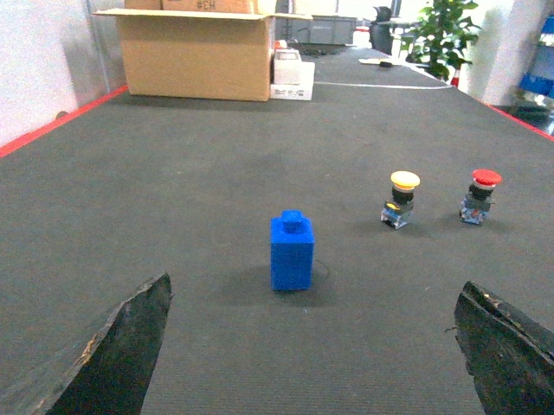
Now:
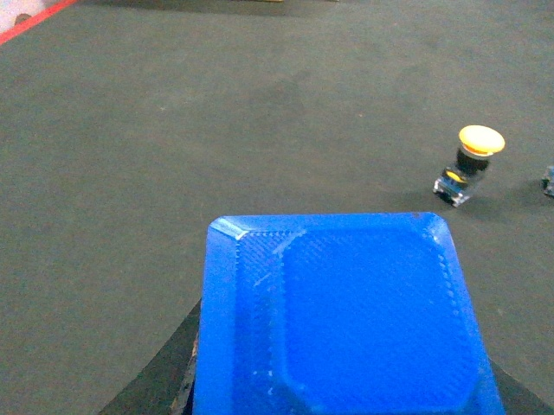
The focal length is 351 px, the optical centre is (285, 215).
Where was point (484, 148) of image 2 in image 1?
[407, 184]
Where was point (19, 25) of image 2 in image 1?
[60, 119]
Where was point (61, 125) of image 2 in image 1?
[101, 184]
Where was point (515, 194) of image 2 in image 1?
[439, 221]
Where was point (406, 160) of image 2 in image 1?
[361, 202]
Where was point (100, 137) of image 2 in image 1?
[132, 191]
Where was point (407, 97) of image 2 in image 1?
[363, 163]
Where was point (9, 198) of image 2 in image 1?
[68, 230]
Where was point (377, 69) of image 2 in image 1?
[341, 146]
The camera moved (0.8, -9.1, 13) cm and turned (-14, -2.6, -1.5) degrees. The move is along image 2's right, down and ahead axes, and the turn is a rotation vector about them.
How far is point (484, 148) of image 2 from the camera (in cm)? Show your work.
Same point in image 1: (407, 184)
Lens distortion: small
Corrected for the turn = (407, 184) rotated by (14, 2.6, 1.5) degrees = (434, 96)
Shift in y = 96 − 148 = -52 px
Pixels from centre = 96 − 215 = -119 px
Depth = (focal length × move down − pixels from centre × move ahead) ÷ shift = (351 × (-9.1) − (-119) × 13) ÷ (-52) = (-3194.1 − (-1547)) ÷ (-52) = -1647.1 ÷ (-52) = 31.7 cm
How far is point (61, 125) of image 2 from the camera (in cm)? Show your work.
Same point in image 1: (101, 184)
Lens distortion: small
Corrected for the turn = (101, 184) rotated by (14, 2.6, 1.5) degrees = (114, 91)
Shift in x = 114 − 61 = 53 px
Pixels from centre = 114 − 285 = -171 px
Depth = (focal length × move right − pixels from centre × move ahead) ÷ shift = (351 × 0.8 − (-171) × 13) ÷ 53 = (280.8 − (-2223)) ÷ 53 = 2503.8 ÷ 53 = 47.2 cm
